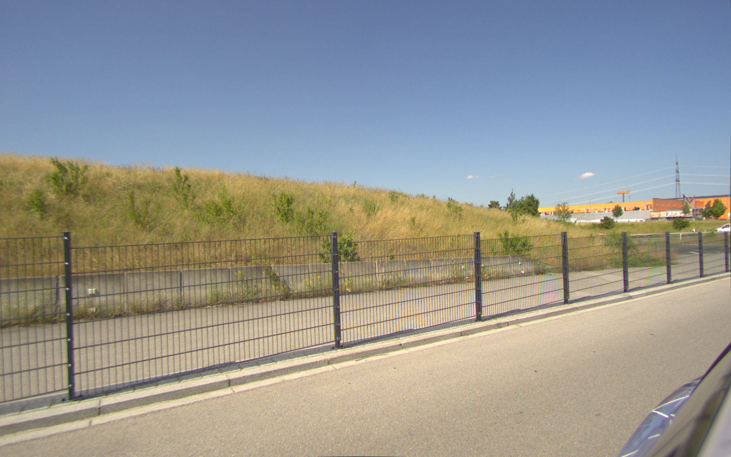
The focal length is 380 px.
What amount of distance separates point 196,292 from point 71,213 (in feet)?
25.4

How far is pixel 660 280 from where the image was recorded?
11.0 meters

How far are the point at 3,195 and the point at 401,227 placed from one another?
47.9 feet

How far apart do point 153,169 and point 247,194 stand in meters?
6.33

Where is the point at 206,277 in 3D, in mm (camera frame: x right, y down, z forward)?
(-3354, 1106, 8235)

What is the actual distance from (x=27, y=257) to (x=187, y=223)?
4686mm

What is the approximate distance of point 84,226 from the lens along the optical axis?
463 inches

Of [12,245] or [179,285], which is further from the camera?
[12,245]

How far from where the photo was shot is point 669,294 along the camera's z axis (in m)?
8.46

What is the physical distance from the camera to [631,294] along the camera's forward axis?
8.20m

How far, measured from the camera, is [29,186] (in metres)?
14.4

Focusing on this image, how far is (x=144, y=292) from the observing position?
7511 millimetres

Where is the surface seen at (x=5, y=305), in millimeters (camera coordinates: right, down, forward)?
(-5944, 1312, 6318)

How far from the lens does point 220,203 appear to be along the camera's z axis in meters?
15.2

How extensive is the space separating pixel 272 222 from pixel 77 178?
7599 millimetres

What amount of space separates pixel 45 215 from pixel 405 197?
2013cm

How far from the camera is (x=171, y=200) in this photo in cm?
1573

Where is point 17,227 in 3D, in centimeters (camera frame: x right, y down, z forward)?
(-1000, 10, 1101)

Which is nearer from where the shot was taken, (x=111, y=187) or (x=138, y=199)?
(x=138, y=199)

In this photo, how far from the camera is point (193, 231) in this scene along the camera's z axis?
1331 centimetres

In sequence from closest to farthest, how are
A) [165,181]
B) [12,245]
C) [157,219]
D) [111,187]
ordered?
[12,245] < [157,219] < [111,187] < [165,181]

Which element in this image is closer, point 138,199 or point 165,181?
point 138,199

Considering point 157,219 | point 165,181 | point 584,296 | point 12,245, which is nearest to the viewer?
point 584,296
